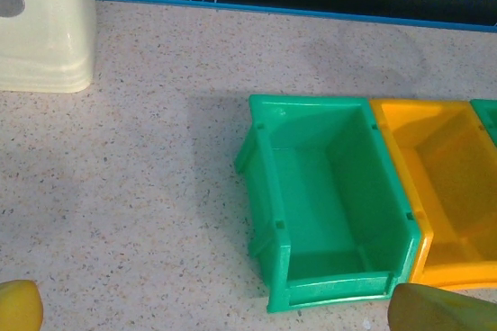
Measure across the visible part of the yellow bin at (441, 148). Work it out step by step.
True size ≈ 18.1 cm
Edge pixels: (428, 100), (468, 287)
Size in the image = √((468 − 428)² + (287 − 100)²) = 191 px
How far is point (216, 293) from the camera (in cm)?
30.5
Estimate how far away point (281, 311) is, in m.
0.277
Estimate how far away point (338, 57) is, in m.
0.482
